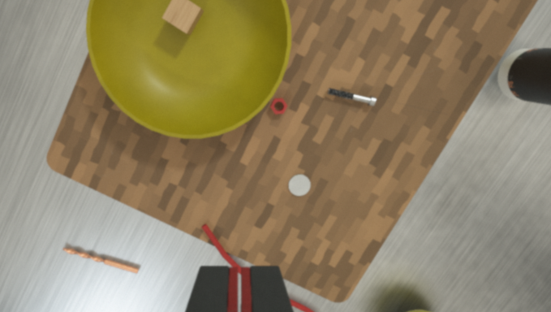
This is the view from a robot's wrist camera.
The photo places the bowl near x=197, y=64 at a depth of 14.6 inches.
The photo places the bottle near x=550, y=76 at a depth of 12.8 inches.
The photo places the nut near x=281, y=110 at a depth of 15.0 inches.
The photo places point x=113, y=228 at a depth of 15.9 inches.
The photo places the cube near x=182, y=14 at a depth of 13.4 inches.
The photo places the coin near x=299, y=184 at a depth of 15.8 inches.
